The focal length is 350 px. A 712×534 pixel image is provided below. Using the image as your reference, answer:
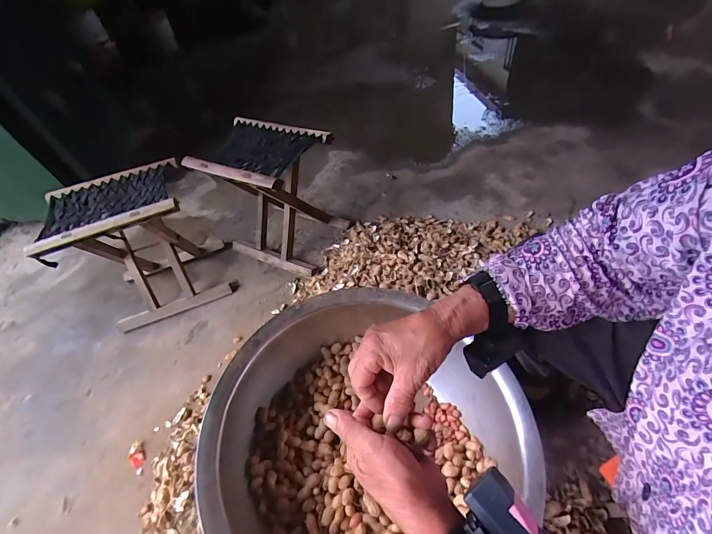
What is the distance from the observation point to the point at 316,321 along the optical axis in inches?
24.69

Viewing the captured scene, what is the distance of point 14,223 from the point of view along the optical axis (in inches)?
49.70

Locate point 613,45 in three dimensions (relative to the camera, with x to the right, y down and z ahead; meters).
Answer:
(0.795, -0.685, 1.076)

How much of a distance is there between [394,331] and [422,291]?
464 millimetres

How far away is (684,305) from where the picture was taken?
0.27m

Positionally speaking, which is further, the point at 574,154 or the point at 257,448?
the point at 574,154

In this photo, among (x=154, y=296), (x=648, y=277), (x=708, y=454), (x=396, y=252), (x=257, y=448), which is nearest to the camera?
(x=708, y=454)

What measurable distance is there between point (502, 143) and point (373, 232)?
0.51m

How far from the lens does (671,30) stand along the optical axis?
106.6 cm

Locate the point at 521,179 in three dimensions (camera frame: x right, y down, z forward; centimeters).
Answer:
(48.2, -25.3, 101.2)

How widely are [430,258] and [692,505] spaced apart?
1.998 feet

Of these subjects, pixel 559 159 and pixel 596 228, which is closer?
pixel 596 228

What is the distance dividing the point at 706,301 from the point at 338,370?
1.681ft

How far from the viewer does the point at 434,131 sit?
60.04 inches

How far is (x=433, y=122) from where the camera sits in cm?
147.3

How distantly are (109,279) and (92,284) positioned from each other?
6.0 centimetres

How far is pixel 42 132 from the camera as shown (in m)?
1.08

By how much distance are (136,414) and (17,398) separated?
33.3 centimetres

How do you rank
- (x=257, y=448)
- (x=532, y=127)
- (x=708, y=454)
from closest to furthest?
1. (x=708, y=454)
2. (x=257, y=448)
3. (x=532, y=127)

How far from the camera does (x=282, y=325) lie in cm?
58.9

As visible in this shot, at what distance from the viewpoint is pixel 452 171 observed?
108.4cm

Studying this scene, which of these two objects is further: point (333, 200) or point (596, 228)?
point (333, 200)

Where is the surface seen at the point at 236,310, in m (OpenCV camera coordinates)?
(-0.329, 0.118, 0.958)
